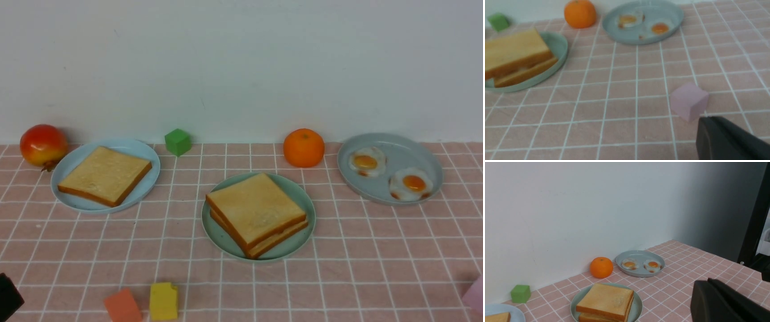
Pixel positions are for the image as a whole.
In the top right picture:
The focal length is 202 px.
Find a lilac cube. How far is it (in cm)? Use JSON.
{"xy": [688, 101], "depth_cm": 25.5}
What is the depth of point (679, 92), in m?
0.27
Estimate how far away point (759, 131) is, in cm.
25.4
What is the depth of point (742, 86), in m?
0.31
